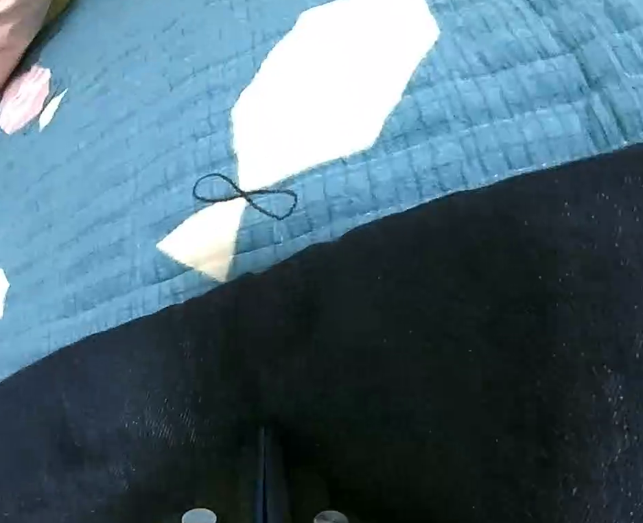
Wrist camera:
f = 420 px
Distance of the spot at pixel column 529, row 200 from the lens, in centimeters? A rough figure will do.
10

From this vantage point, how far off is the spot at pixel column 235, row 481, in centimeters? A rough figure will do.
9

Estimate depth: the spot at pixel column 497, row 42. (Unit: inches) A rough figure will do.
4

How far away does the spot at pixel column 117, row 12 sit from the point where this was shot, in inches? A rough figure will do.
9

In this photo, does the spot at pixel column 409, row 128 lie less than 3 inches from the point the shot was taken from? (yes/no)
no

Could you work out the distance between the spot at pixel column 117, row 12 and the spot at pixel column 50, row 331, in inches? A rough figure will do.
8

